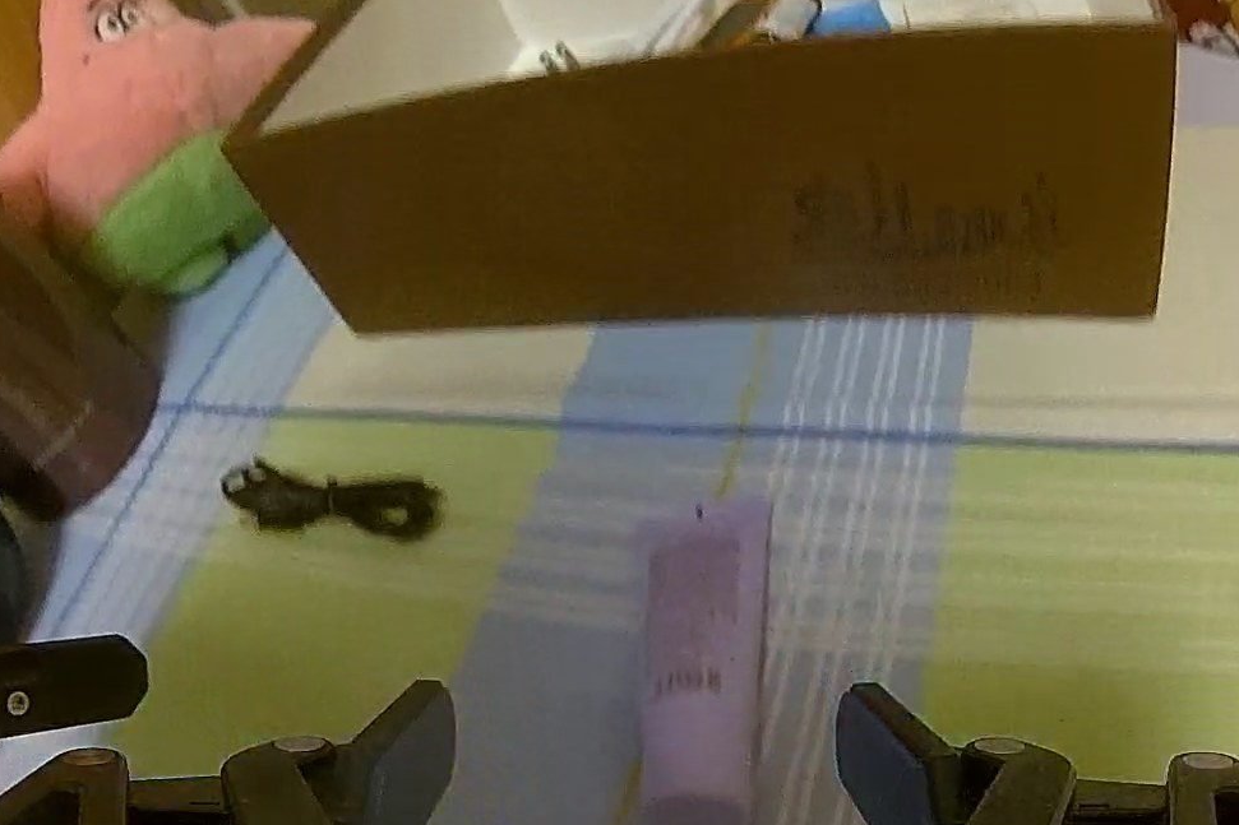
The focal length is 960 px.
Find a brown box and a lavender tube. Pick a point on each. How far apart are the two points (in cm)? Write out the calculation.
Brown box: pixel (984, 163), depth ≈ 26.5 cm
Lavender tube: pixel (708, 560), depth ≈ 28.6 cm
Gap across the image ≈ 14.6 cm
Depth gap = 28.6 - 26.5 = 2.1 cm
Total distance = sqrt(gap across the image^2 + depth gap^2) = sqrt(14.6^2 + 2.1^2) = 14.8 cm
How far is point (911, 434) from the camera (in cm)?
30.6
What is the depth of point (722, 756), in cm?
23.4
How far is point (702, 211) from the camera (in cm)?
31.3
